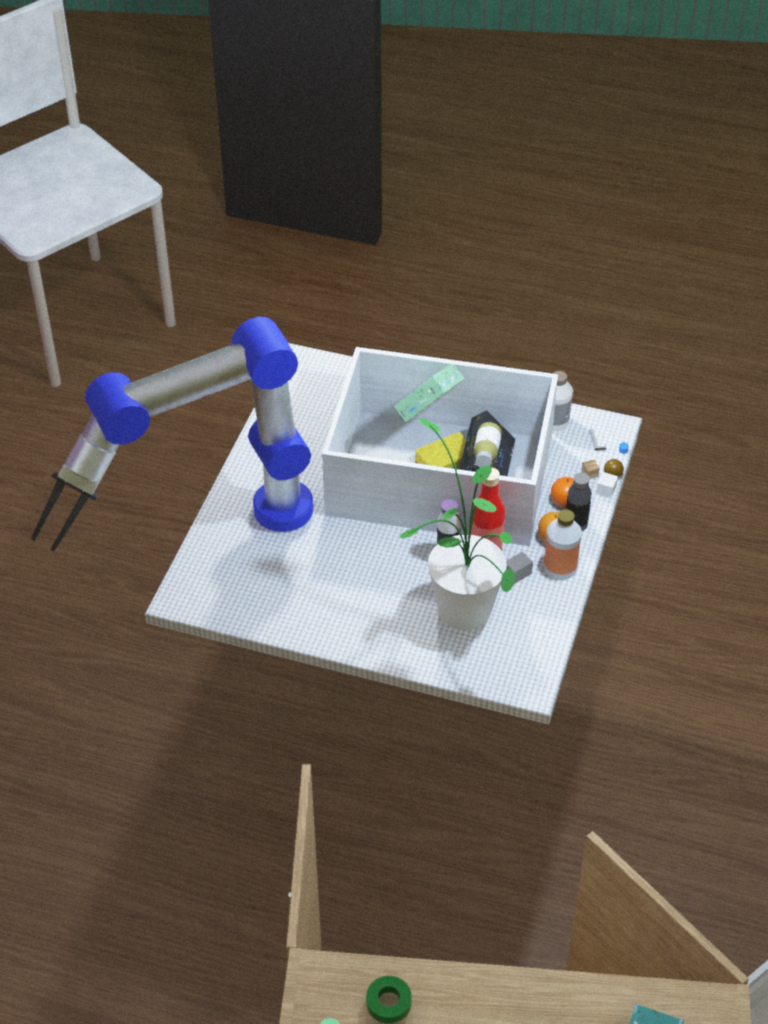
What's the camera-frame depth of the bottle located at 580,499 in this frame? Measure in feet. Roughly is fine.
~11 ft
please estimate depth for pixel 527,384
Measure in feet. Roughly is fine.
~11 ft
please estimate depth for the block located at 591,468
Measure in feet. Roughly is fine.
~11 ft
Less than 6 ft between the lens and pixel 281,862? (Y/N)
N
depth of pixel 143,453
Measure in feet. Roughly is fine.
~15 ft
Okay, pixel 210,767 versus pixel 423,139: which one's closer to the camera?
Pixel 210,767
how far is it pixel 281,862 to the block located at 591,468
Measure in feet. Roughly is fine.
~4 ft
